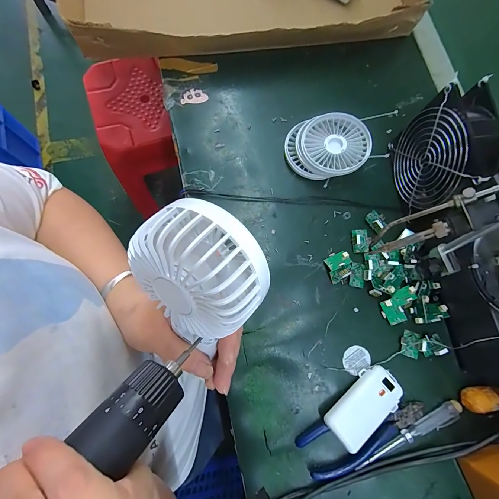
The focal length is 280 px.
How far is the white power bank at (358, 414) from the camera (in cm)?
31.7
